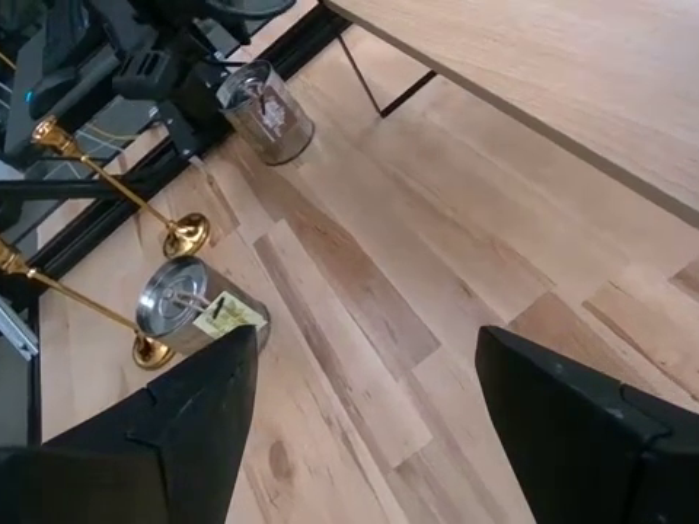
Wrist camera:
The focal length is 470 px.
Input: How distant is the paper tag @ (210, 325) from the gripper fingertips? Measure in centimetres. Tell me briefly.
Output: approx 28.3 cm
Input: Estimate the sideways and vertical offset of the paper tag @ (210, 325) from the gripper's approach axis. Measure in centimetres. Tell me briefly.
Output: You'd move 10.6 cm left and 12.0 cm down.
